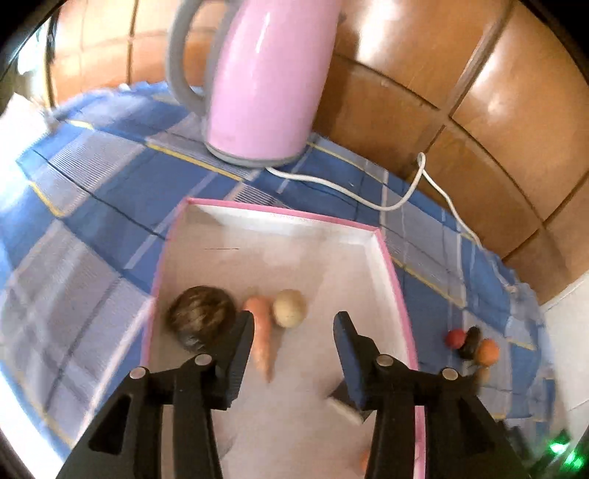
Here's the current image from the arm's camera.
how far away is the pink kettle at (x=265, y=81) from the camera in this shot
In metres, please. 0.180 metres
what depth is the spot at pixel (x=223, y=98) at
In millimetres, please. 195 millimetres
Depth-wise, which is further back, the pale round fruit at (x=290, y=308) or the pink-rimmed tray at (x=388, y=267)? the pink-rimmed tray
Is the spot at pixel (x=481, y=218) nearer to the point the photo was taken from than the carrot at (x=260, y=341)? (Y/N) N
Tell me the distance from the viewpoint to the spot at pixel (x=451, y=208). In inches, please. 13.5 inches
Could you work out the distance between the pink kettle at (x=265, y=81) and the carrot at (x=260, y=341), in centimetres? 23.9 centimetres
